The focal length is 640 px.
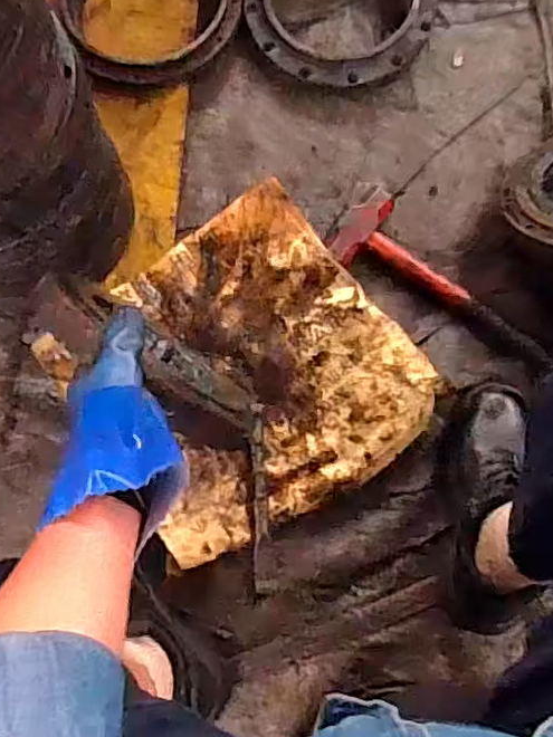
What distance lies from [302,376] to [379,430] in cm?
10.5

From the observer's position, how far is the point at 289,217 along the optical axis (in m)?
0.721

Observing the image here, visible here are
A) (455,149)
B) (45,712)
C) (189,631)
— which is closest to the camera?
(45,712)

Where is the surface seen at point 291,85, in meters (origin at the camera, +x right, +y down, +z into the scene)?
(0.018, -0.357, 0.803)

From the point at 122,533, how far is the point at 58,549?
4.2cm

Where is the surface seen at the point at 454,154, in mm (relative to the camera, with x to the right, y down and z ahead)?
(222, -267, 803)

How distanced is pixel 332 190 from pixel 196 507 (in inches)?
16.60

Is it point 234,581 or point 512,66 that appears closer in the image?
point 234,581

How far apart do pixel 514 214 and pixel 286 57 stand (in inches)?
13.56

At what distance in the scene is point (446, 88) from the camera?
2.688 feet

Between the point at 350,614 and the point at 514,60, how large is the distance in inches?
27.98

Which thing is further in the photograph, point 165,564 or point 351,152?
point 351,152

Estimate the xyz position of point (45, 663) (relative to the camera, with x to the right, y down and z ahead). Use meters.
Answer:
(-0.109, 0.139, 0.306)

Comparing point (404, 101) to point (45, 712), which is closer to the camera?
point (45, 712)

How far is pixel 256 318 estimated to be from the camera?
2.444 ft

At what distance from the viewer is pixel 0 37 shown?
0.418 meters

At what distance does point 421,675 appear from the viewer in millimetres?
703

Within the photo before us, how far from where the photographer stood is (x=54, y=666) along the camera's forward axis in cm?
30.8

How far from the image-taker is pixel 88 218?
26.59 inches

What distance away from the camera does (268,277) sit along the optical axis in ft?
2.403

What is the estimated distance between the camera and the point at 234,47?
80.4 centimetres

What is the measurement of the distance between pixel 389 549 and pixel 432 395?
0.180m

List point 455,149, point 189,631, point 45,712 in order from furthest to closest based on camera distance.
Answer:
1. point 455,149
2. point 189,631
3. point 45,712
